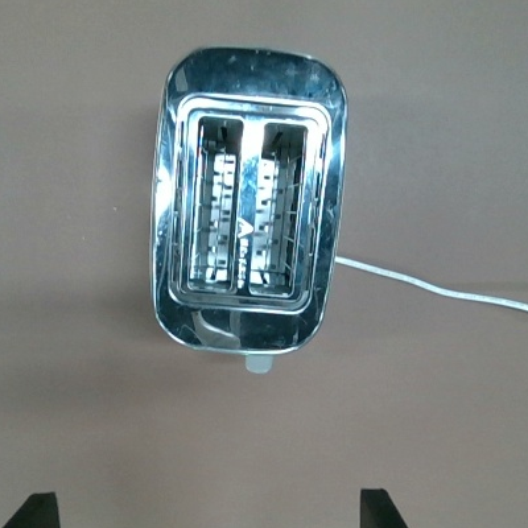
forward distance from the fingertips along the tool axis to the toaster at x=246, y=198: 265 mm
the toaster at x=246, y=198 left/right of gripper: right
